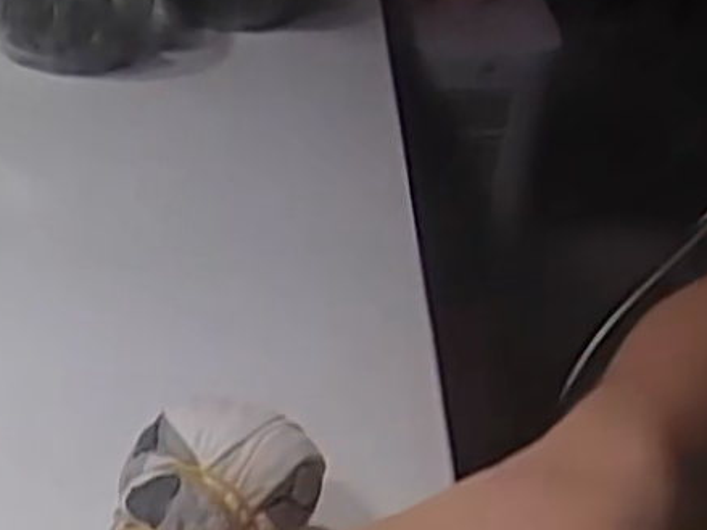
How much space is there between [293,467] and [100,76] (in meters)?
0.360

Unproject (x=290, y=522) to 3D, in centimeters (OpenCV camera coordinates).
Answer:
(-1.7, 6.9, 29.6)

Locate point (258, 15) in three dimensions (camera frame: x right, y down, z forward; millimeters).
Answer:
(-59, -149, 673)

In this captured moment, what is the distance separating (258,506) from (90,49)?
1.232 ft

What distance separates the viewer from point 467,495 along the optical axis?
183 millimetres

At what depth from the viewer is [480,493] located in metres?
0.182

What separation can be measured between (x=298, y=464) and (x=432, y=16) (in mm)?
684

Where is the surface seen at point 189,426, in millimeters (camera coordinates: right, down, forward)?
(-44, 43, 292)

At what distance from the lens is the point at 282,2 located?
0.677 meters

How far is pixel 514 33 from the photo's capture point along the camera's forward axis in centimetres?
101.4

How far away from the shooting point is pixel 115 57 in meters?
0.592

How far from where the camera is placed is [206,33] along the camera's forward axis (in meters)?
0.652

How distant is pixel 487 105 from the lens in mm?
896

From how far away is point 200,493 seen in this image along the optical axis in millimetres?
279

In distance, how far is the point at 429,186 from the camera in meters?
0.950
